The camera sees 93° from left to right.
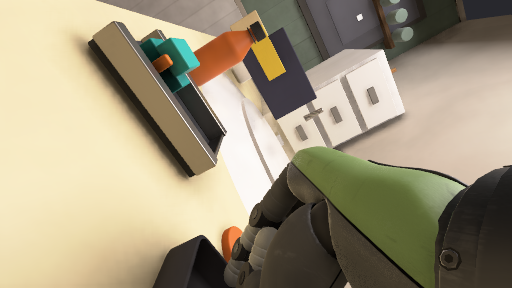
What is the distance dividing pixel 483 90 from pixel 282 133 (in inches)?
33.95

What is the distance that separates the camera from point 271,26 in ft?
6.16

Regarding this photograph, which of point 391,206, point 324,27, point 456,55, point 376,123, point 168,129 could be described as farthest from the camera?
point 324,27

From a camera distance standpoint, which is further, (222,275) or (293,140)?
(293,140)

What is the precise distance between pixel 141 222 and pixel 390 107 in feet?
4.01

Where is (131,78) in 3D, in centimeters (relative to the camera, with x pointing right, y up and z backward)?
(-10.0, 5.3, -19.6)

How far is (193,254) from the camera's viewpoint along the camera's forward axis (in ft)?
0.48

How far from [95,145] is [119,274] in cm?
7.9

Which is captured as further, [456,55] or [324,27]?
[324,27]

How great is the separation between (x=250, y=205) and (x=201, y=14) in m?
1.88

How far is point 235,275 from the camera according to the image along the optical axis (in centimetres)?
15.1

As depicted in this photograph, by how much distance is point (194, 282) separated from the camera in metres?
0.17

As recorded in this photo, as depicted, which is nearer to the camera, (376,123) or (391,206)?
(391,206)

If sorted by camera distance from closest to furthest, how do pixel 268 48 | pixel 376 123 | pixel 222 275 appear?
pixel 222 275 → pixel 268 48 → pixel 376 123

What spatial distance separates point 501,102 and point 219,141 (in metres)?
1.16

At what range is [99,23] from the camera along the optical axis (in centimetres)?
23.0

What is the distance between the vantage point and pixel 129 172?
0.558ft

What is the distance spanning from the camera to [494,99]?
94.5cm

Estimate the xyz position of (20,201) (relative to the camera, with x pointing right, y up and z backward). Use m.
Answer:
(-0.100, -0.024, -0.103)

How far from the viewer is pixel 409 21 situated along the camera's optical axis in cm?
183.0

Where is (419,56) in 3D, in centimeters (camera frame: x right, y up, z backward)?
(115.0, 61.5, -171.4)

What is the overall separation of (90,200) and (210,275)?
0.10 m

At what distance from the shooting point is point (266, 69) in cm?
64.3
